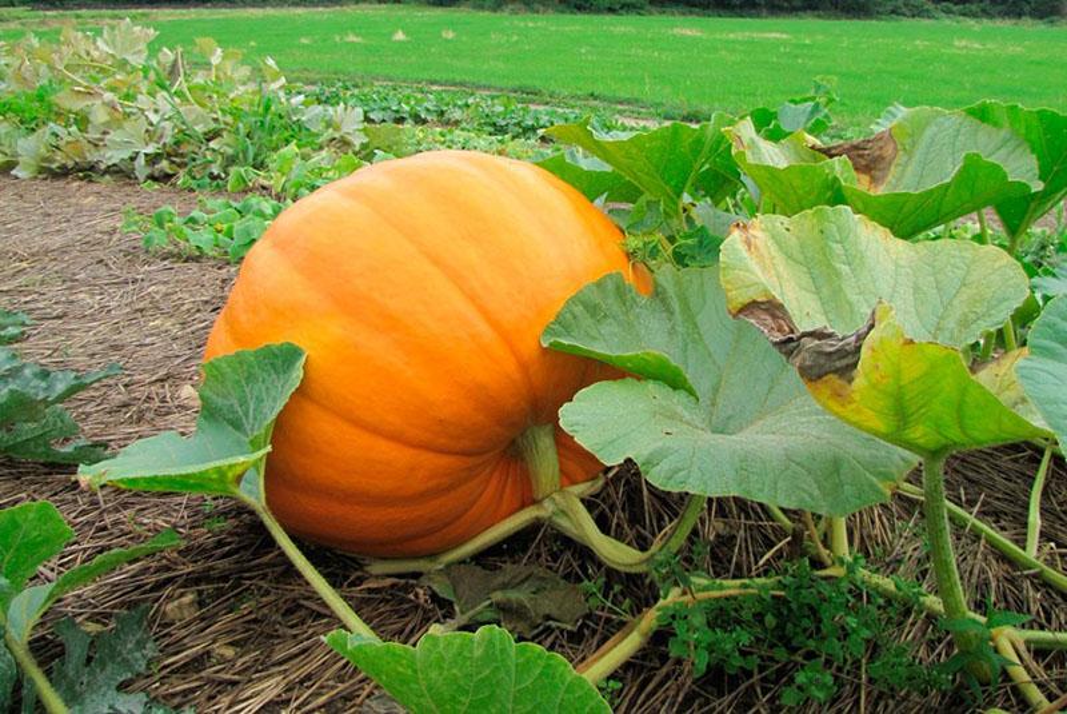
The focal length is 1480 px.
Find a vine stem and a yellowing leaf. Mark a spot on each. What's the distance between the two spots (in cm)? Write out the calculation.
Vine stem: at (944, 549), depth: about 140.7 cm
Yellowing leaf: at (870, 272), depth: about 145.8 cm
Difference across the image: about 27.2 cm
Depth difference = 145.8 - 140.7 = 5.1 cm
Distance = sqrt(difference across the image^2 + depth difference^2) = sqrt(27.2^2 + 5.1^2) = 27.7 cm
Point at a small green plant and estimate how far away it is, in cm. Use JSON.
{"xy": [803, 635], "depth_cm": 152.8}
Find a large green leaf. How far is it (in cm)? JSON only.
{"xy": [710, 402], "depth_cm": 153.7}
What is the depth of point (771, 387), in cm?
153.0
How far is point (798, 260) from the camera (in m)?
1.467
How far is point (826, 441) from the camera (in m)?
1.421
